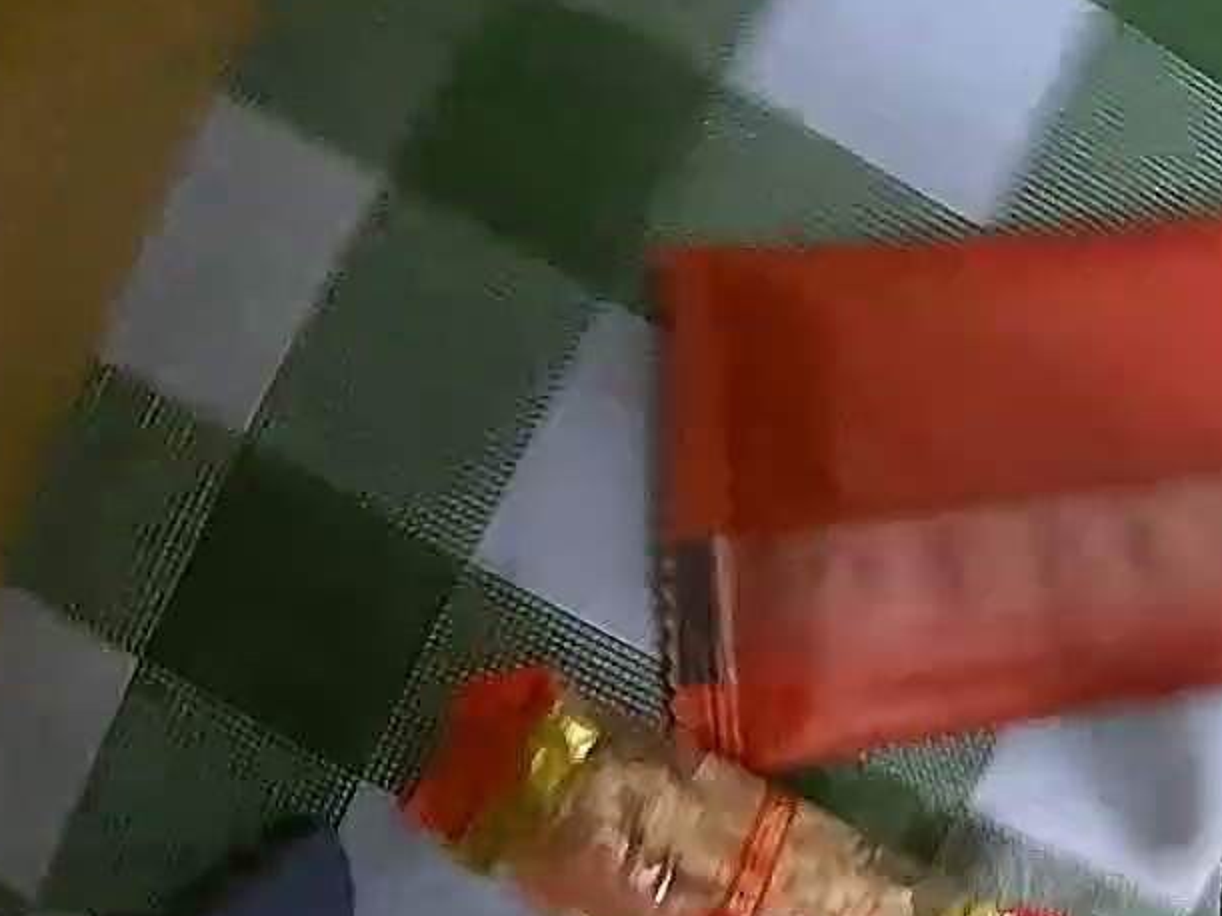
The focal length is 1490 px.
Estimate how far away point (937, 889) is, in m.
0.151
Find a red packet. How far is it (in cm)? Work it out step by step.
Position in the image: (997, 479)
Opposite edges: (993, 236), (1025, 719)
Size in pixels = sqrt((1025 - 993)^2 + (719 - 236)^2) = 484 px
Actual size: about 5.0 cm
Distance from the camera = focal length * actual size / size in pixels = 1490 * 5.0 / 484 = 15.4 cm
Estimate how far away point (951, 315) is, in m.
0.149
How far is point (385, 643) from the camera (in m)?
0.146
